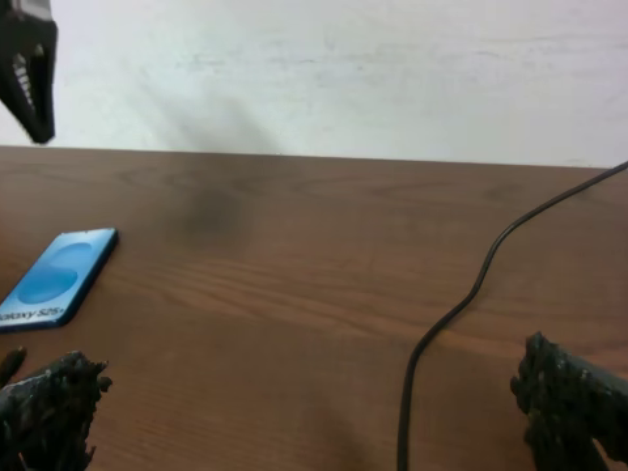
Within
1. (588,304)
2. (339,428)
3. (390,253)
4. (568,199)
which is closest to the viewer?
(339,428)

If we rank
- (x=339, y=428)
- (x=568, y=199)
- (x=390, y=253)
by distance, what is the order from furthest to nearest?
(x=568, y=199) > (x=390, y=253) > (x=339, y=428)

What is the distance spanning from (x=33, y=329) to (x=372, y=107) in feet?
1.546

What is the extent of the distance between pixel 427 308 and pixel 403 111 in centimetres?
31.8

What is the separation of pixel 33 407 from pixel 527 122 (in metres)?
0.591

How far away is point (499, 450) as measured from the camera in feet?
0.812

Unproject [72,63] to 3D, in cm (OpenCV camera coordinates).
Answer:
(-40.1, -28.6, 68.2)

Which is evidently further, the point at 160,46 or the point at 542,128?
the point at 160,46

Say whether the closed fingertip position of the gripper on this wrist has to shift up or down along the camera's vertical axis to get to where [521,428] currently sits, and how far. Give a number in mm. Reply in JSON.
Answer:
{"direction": "down", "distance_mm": 81}

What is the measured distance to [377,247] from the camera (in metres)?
0.431

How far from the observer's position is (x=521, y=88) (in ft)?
1.711

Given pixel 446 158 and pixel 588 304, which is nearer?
pixel 588 304

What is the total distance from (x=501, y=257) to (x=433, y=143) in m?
0.235

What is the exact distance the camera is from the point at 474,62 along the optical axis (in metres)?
0.520

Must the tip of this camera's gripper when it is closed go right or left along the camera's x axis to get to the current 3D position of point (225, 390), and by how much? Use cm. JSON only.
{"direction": "left", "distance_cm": 5.8}

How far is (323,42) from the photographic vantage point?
0.556 meters

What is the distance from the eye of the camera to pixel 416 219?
472 mm

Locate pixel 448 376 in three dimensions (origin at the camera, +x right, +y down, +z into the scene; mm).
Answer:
(91, 96, 294)

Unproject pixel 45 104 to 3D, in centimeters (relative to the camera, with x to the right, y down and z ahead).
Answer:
(-18.1, -8.9, 27.5)

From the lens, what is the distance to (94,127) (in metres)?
0.737

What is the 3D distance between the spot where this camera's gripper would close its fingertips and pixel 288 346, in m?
0.237

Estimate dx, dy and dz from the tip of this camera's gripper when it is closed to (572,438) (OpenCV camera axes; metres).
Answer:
(0.055, 0.005, -0.011)

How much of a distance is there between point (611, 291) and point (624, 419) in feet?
1.133

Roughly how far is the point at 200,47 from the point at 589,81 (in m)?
0.503

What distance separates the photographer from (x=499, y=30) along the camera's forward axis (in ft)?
1.628

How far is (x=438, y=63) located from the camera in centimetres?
53.2

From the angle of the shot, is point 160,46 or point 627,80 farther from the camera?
point 160,46
